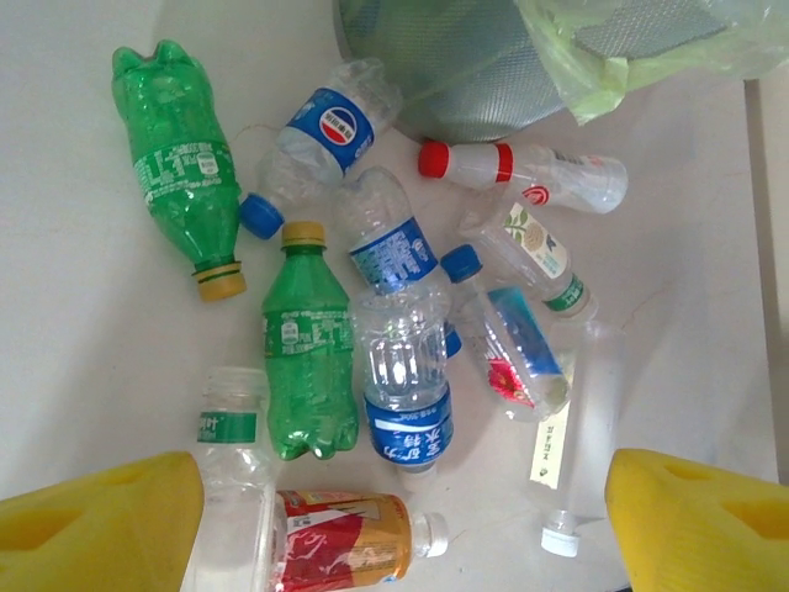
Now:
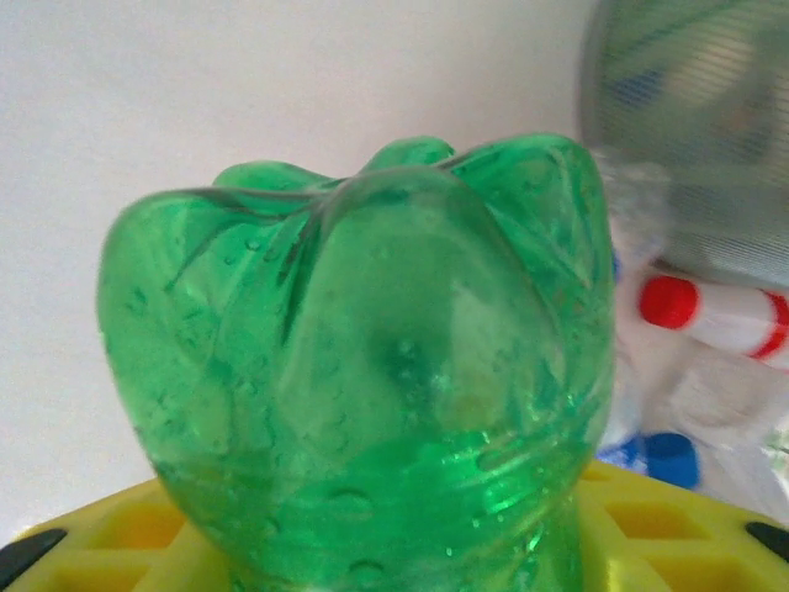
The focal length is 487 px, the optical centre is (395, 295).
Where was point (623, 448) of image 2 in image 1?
[402, 232]
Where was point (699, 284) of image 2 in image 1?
[450, 147]
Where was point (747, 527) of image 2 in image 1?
on the gripper
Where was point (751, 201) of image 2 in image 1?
[427, 65]
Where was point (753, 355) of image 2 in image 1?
[497, 184]
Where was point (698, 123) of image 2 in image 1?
[389, 31]
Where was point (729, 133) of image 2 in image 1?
[401, 30]
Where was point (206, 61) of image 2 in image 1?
[77, 43]
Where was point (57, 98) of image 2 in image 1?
out of view
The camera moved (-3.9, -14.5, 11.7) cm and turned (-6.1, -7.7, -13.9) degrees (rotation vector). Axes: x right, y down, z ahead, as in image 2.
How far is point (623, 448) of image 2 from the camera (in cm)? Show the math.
Match in image 1: (402, 232)
Lens distortion: small
Corrected for the turn = (402, 232) rotated by (6.1, 7.7, 13.9) degrees = (490, 189)
Shift in y = 189 - 448 = -259 px
Pixels from centre = 189 - 295 = -106 px
Depth = (focal length × move down - pixels from centre × move ahead) / shift = (487 × (-14.5) - (-106) × 11.7) / (-259) = (-7061.5 - (-1240.2)) / (-259) = -5821.3 / (-259) = 22.5 cm
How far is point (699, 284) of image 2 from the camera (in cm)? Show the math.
Match in image 1: (450, 147)
Lens distortion: small
Corrected for the turn = (450, 147) rotated by (6.1, 7.7, 13.9) degrees = (564, 111)
Shift in y = 111 - 284 = -173 px
Pixels from centre = 111 - 295 = -184 px
Depth = (focal length × move down - pixels from centre × move ahead) / shift = (487 × (-14.5) - (-184) × 11.7) / (-173) = (-7061.5 - (-2152.8)) / (-173) = -4908.7 / (-173) = 28.4 cm
